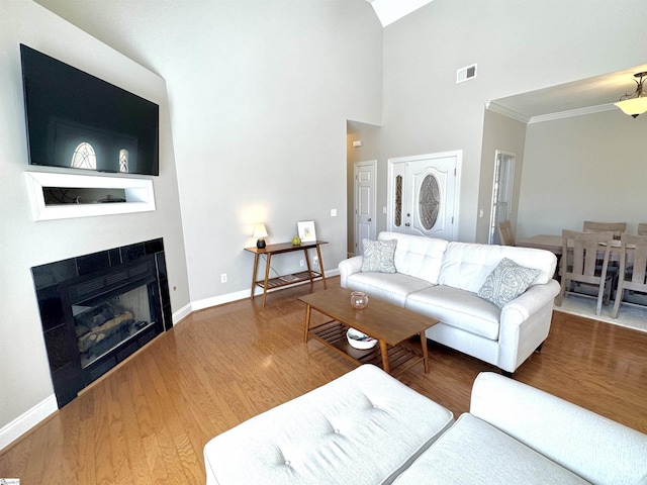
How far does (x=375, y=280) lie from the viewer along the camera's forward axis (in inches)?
127

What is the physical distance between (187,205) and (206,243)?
1.69 ft

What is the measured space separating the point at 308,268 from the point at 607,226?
14.3ft

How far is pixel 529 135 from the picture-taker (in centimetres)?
517

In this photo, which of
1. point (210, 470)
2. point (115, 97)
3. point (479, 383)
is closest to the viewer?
point (210, 470)

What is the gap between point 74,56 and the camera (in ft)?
7.12

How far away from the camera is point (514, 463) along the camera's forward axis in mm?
995

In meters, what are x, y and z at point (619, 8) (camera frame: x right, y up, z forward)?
(3.01, 2.38, 2.98)

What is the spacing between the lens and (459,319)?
8.05 feet

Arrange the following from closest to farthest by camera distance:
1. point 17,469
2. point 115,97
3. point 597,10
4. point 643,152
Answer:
point 17,469 → point 115,97 → point 597,10 → point 643,152

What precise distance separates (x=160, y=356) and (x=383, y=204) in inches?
169

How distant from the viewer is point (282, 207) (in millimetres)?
4328

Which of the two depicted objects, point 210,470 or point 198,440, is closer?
point 210,470

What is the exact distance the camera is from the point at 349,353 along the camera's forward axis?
7.92 feet

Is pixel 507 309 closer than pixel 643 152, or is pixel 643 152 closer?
pixel 507 309

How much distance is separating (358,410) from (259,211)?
3.20m

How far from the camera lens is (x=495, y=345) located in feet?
7.38

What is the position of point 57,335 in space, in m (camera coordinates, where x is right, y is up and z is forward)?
(-1.86, -0.65, 2.05)

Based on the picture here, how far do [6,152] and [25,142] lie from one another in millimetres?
133

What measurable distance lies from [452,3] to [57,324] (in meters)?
5.84

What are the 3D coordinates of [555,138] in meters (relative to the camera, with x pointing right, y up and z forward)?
(3.88, 1.73, 4.90)

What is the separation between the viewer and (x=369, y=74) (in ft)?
16.6
